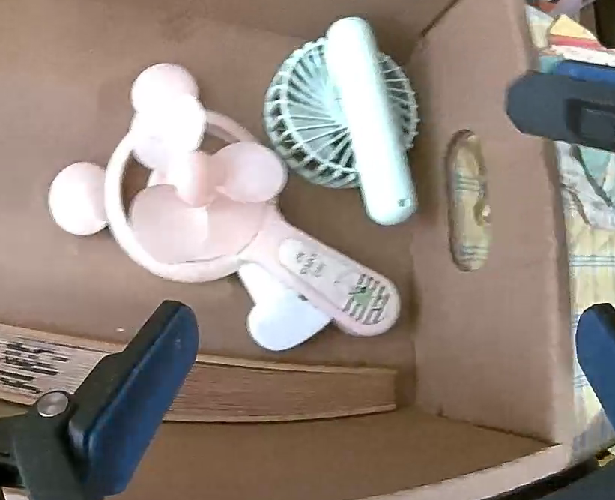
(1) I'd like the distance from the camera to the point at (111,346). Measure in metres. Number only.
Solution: 0.183
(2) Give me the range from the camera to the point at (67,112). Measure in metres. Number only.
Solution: 0.192
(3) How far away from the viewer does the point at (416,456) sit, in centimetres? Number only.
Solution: 16.3
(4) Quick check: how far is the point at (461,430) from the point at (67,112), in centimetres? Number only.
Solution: 23.3
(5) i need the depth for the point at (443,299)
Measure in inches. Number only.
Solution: 8.9
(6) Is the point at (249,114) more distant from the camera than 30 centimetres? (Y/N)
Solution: N
